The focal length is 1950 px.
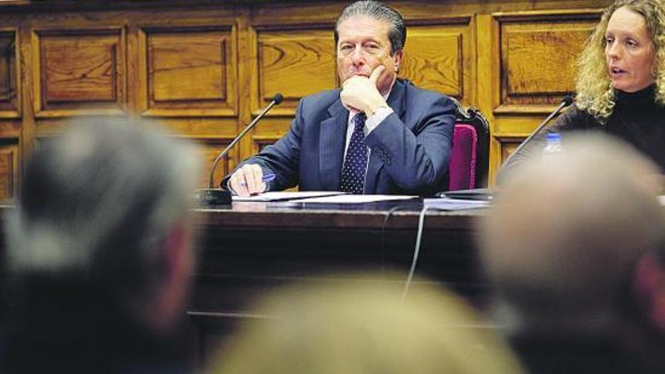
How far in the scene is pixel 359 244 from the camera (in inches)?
141

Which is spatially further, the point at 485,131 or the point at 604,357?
the point at 485,131

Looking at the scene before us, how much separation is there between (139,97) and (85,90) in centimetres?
30

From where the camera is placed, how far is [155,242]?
3.97ft

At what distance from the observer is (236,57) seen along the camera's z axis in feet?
28.9

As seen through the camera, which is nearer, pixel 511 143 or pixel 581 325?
pixel 581 325

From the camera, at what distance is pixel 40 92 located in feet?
30.4

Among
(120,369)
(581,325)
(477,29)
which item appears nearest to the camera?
(581,325)

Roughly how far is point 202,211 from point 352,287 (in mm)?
2709

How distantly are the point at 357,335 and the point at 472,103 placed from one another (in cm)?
748

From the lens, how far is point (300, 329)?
0.91m

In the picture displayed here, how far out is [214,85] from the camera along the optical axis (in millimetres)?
8906

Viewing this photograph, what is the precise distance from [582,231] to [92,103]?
822 centimetres

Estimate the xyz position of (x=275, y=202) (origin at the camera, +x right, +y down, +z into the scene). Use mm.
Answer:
(-131, 35, 4469)

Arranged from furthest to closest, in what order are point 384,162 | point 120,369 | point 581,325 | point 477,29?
point 477,29 → point 384,162 → point 120,369 → point 581,325

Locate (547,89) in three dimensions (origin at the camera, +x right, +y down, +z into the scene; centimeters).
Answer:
(91, -41, 823)

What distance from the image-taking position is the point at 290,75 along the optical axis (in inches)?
342

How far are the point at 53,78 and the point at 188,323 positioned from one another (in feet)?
26.3

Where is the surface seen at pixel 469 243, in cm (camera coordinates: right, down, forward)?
(24, 10, 338)

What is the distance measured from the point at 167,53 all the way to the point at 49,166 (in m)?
7.80

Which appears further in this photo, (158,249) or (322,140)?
(322,140)

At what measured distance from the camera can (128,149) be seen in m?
1.23

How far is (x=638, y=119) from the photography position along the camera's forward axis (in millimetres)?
6020
